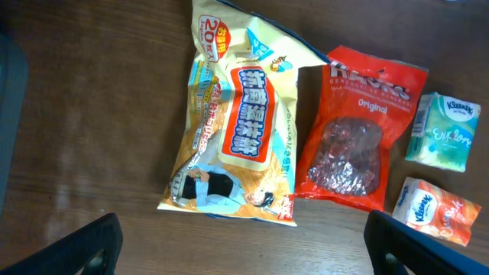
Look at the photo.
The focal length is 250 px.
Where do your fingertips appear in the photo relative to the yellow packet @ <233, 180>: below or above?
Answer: below
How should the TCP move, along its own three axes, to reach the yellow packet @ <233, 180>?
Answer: left by 1.0 centimetres, down by 6.2 centimetres and forward by 11.5 centimetres
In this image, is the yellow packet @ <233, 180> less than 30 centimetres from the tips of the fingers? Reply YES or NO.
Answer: YES
